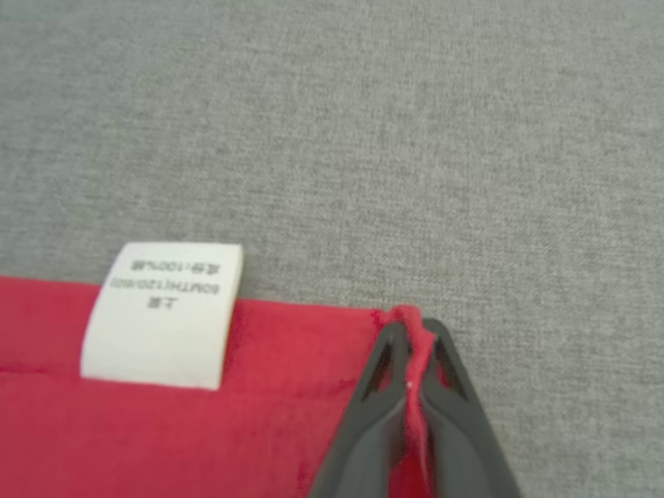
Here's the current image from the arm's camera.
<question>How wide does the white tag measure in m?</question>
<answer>0.028</answer>
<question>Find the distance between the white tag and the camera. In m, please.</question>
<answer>0.091</answer>
